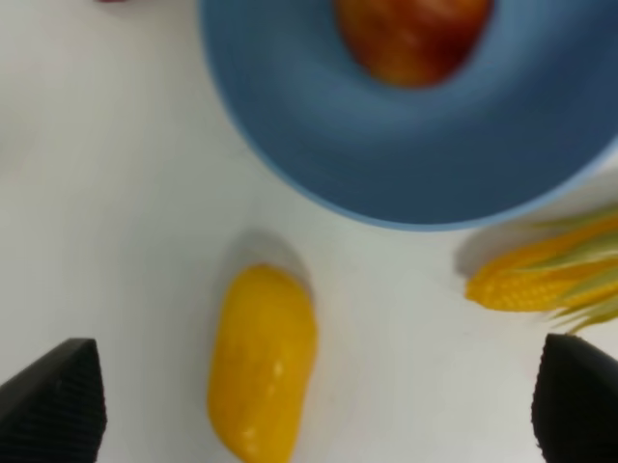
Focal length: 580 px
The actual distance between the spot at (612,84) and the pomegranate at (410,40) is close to 8.9 cm.
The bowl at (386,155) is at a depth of 32.3 cm.
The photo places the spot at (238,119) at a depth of 28.3 cm.
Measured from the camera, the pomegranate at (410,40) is 27.2 cm away.
